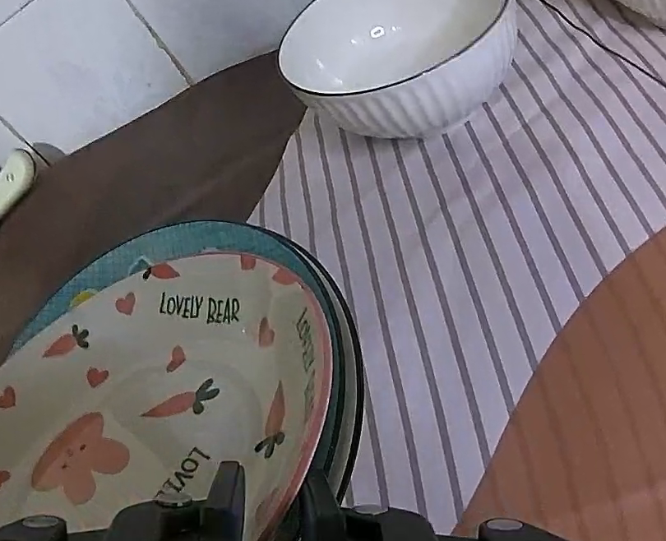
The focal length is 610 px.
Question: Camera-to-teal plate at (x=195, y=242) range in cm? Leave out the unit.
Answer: 21.9

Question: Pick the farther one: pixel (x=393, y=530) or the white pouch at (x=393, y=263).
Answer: Not in the image.

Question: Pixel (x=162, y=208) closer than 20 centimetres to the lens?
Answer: No.

